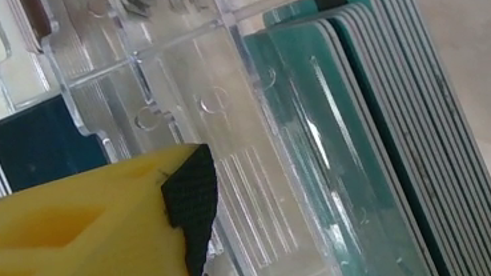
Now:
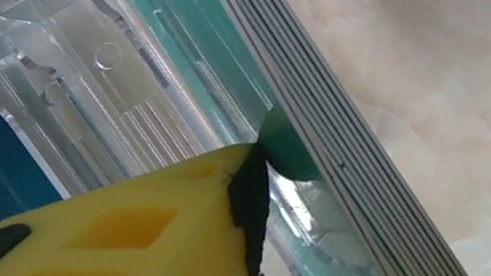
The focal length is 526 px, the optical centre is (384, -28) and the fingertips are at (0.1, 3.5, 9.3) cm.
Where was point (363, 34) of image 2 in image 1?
[473, 65]
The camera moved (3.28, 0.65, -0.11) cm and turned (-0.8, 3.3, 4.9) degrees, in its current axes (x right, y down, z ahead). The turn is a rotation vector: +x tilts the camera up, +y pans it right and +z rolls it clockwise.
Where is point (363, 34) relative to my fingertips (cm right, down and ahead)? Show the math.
Same point in image 1: (473, 65)
Lens distortion: small
Without the rotation = (473, 65) rotated by (0.8, -3.3, -4.9) degrees = (449, 50)
Shift in x = 449 - 363 = 86 px
Pixels from centre = 449 - 384 = 65 px
Depth = (focal length × move right - pixels from centre × move ahead) / shift = (526 × 3.28 - 65 × (-0.11)) / 86 = (1725.28 - (-7.15)) / 86 = 1732.43 / 86 = 20.1 cm
Right of the camera = (x - centre x) × depth / focal length = (363 - 384) × 20.1 / 526 = -0.8 cm
Down from the camera = (y - centre y) × depth / focal length = (34 - (-28)) × 20.1 / 526 = 2.4 cm
Offset = (right, down, depth) - fingertips = (-0.8, 2.4, 20.1) - (0.1, 3.5, 9.3) = (-0.9, -1.1, 10.8) cm
If I closed now, would that point be between the fingertips? no
